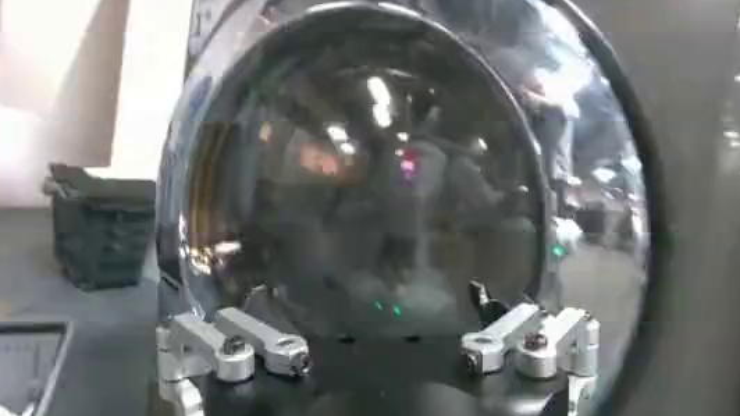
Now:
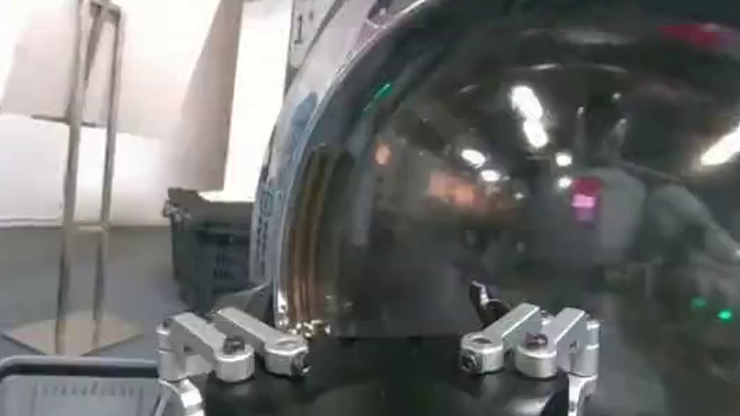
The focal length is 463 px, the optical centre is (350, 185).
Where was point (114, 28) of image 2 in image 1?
out of view
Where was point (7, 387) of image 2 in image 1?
out of view
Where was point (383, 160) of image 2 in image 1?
[265, 137]
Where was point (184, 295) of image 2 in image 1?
[66, 272]
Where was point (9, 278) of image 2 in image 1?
out of view
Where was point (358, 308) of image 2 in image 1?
[242, 246]
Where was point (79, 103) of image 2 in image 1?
out of view
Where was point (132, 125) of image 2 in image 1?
[10, 97]
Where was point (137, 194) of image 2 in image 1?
[5, 172]
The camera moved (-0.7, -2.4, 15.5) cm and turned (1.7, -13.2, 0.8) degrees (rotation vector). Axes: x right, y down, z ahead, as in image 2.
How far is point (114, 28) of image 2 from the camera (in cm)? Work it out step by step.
Same point in image 1: out of view, so can't triangulate
Depth ~ 137.8 cm
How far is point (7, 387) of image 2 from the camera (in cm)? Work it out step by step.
Same point in image 1: out of view, so can't triangulate
Depth ~ 76.1 cm
